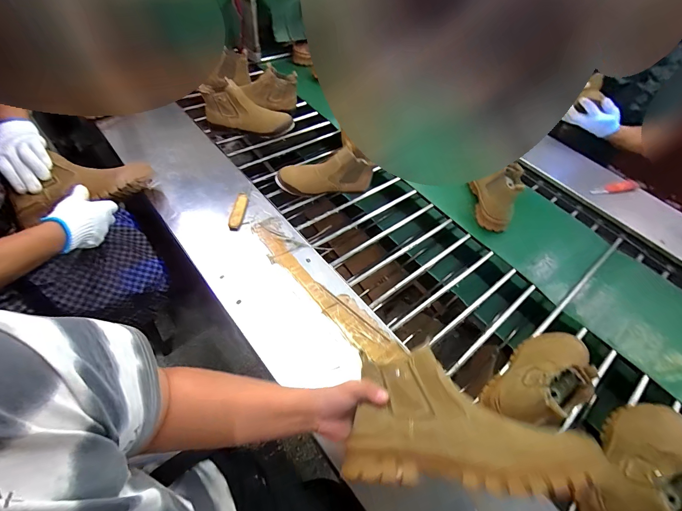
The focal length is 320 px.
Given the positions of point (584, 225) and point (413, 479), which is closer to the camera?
point (413, 479)

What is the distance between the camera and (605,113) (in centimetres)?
116.1

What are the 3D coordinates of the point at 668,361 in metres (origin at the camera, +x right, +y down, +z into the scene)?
(0.779, 0.252, 0.762)

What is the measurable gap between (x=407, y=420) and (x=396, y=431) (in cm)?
1.8

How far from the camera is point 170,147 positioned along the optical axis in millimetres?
888

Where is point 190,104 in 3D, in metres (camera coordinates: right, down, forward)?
(-0.523, -0.523, 1.109)

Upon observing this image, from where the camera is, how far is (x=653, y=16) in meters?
1.081

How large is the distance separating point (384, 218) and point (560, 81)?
0.881 meters

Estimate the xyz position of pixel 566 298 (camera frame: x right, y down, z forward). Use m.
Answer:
(0.591, 0.112, 0.841)

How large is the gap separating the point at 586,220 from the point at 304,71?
122.8 cm

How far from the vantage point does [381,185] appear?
3.334 feet

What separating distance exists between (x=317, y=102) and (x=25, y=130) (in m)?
0.904

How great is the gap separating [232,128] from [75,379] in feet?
3.260

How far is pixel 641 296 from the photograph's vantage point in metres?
0.914

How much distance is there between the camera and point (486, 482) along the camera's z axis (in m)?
0.317

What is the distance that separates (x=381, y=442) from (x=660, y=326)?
3.173 ft

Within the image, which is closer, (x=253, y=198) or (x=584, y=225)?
(x=253, y=198)

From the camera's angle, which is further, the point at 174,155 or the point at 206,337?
the point at 206,337

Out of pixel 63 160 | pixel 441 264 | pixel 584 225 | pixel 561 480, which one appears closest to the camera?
pixel 561 480

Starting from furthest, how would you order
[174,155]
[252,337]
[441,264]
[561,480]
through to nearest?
[441,264] > [174,155] > [252,337] > [561,480]

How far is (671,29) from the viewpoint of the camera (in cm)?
110.2

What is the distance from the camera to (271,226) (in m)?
0.795

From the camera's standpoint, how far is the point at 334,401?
42.8cm
